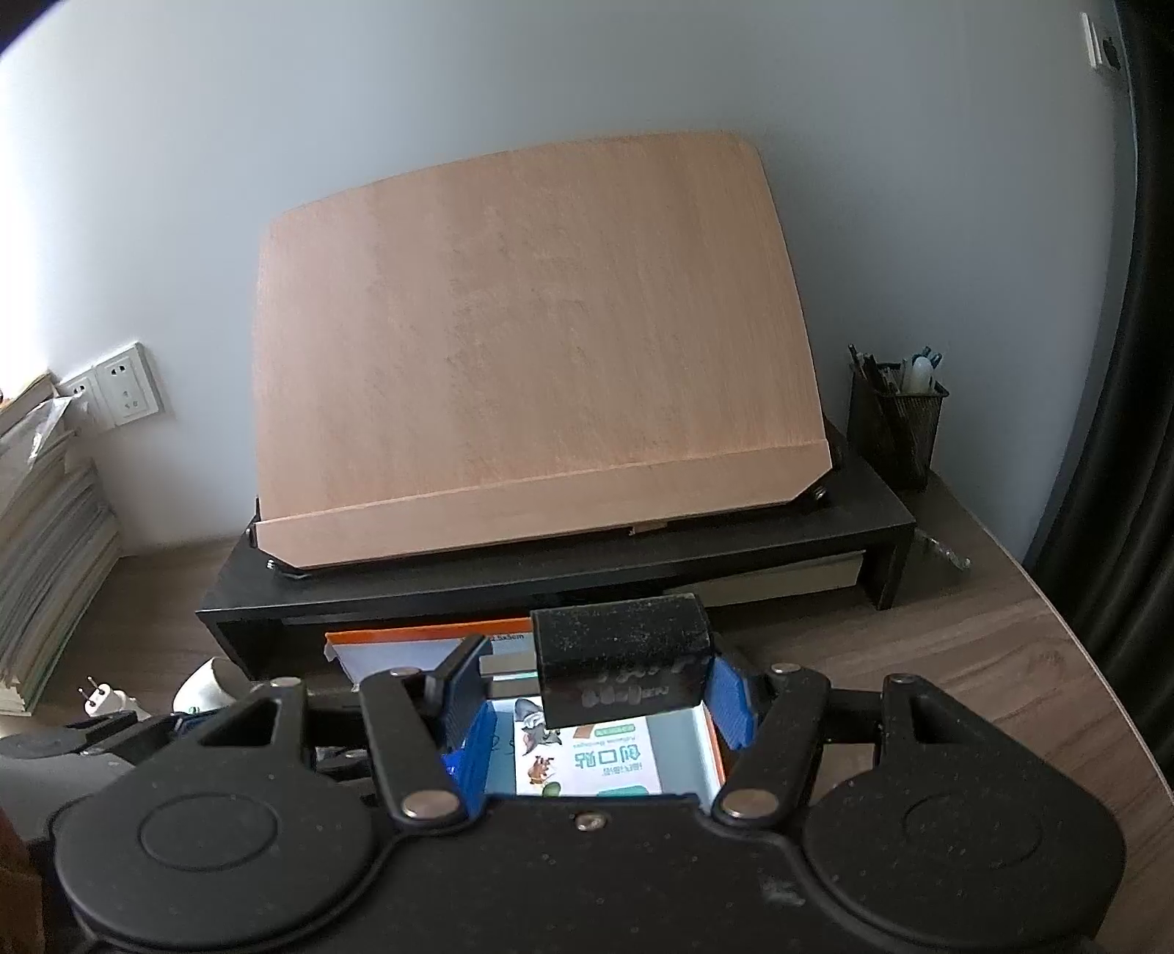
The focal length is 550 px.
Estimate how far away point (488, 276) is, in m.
0.330
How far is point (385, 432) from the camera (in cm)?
33.3
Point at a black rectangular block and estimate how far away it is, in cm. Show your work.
Pixel: (624, 665)
Endpoints: (538, 671), (714, 650)
Span in the image = sqrt((714 - 538)**2 + (671 - 650)**2) = 177 px
Actual span ~ 3.9 cm
Depth = focal length * actual span / span in the image = 550 * 3.9 / 177 = 12.1 cm
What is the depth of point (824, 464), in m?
0.315
